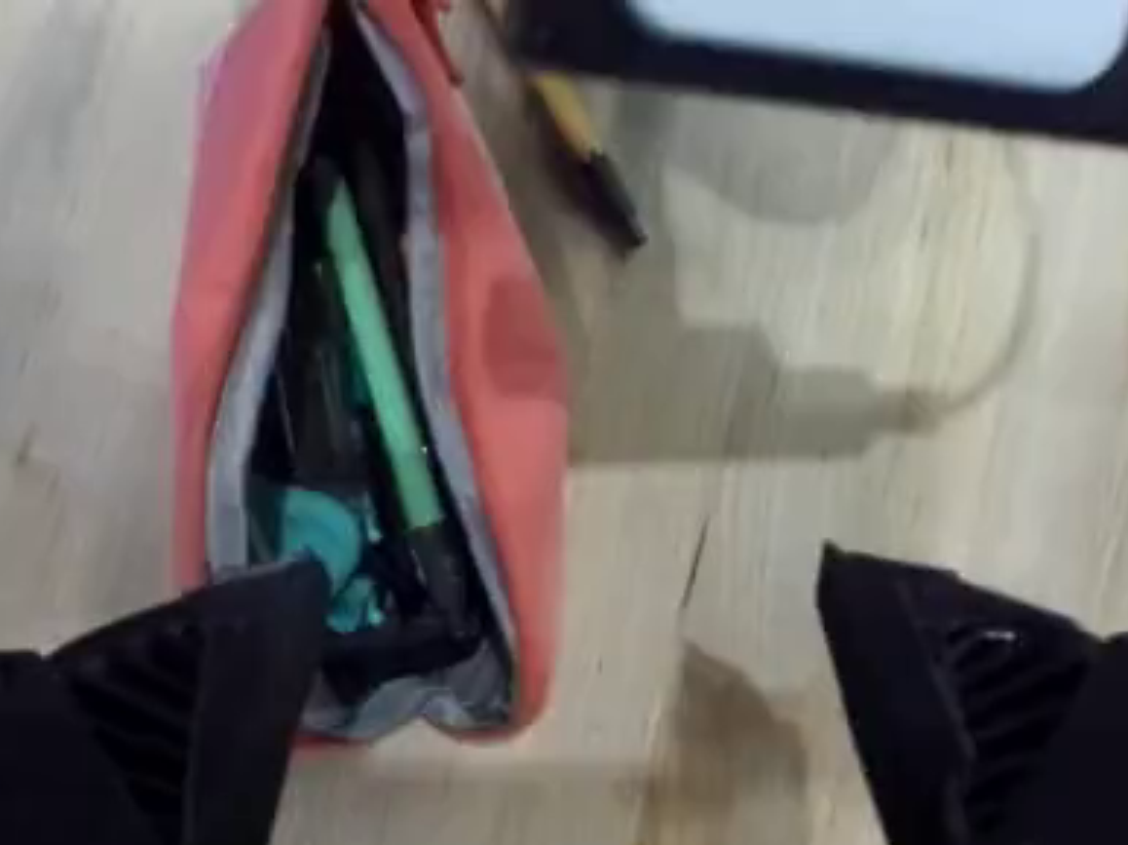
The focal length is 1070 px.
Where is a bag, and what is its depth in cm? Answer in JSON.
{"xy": [352, 232], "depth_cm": 30.8}
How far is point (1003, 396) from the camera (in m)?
0.372
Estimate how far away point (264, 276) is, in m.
0.264
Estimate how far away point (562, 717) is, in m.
0.338
